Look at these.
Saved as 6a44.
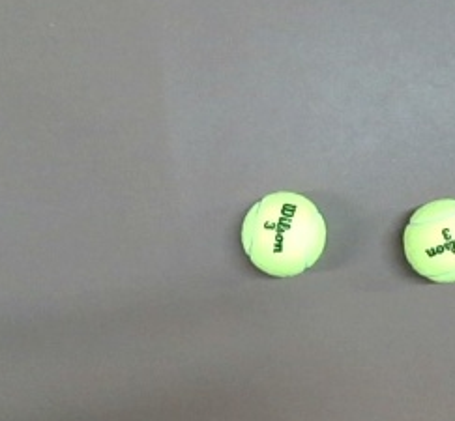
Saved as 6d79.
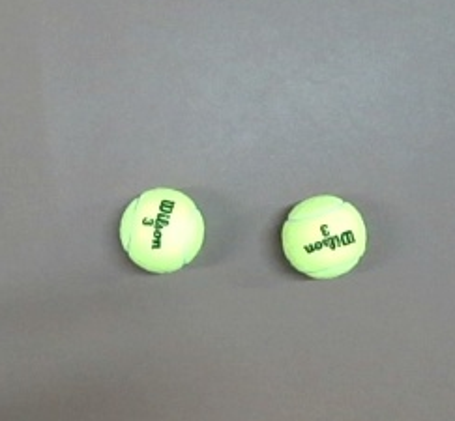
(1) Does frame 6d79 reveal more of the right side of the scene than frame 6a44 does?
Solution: Yes.
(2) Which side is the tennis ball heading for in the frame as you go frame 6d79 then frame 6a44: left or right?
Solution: Right.
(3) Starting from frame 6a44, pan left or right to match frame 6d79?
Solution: Right.
